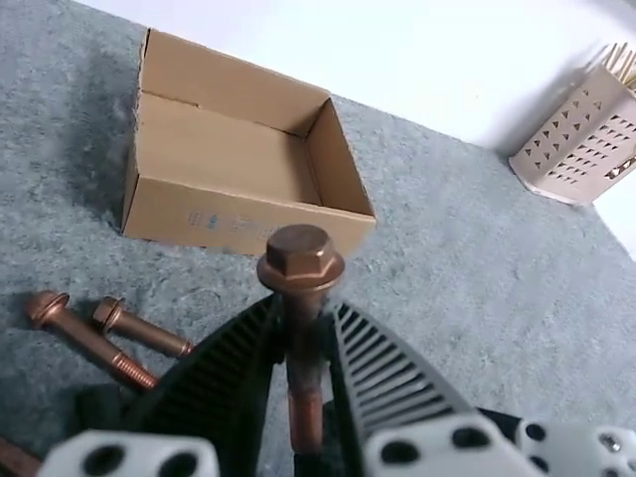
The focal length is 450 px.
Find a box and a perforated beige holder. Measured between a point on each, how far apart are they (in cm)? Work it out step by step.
Box: pixel (238, 213), depth ~ 26.3 cm
Perforated beige holder: pixel (586, 134), depth ~ 55.5 cm
Gap in the image plane ~ 39.5 cm
Depth gap = 55.5 - 26.3 = 29.2 cm
Distance = sqrt(gap in the image plane**2 + depth gap**2) = sqrt(39.5**2 + 29.2**2) = 49.1 cm
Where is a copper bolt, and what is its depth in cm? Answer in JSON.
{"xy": [299, 261], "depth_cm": 9.8}
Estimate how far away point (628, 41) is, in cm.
55.4
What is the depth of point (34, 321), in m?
0.20
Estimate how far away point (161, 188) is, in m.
0.24
